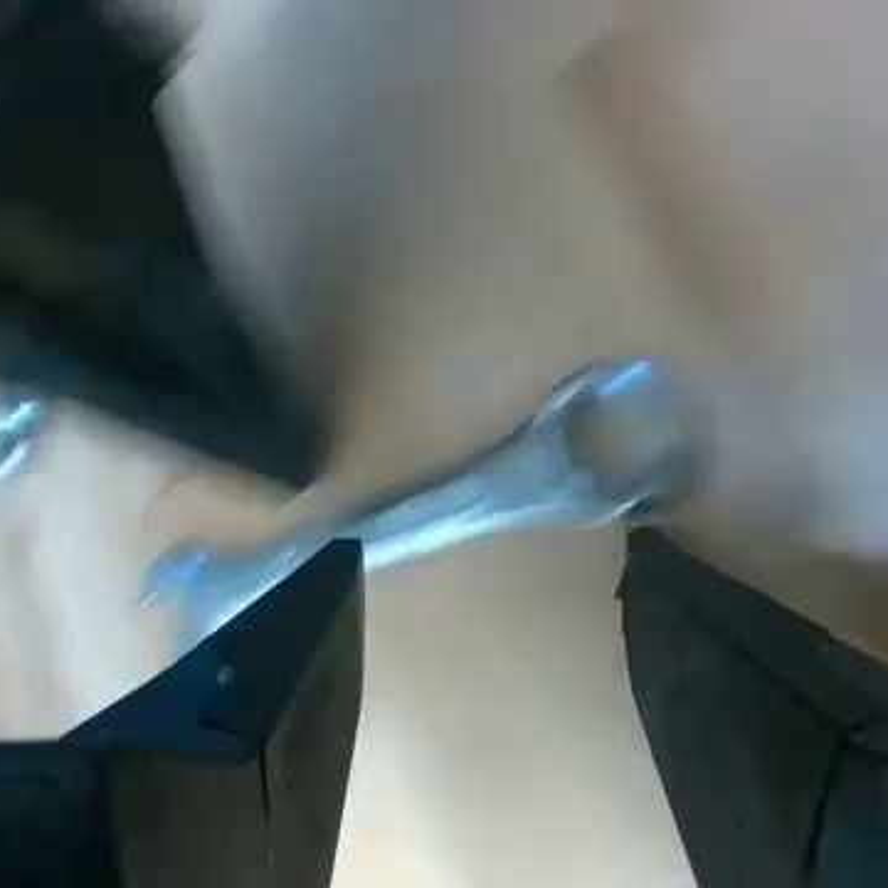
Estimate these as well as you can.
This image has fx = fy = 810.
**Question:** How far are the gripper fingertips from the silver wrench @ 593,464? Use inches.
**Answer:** 0.7 inches

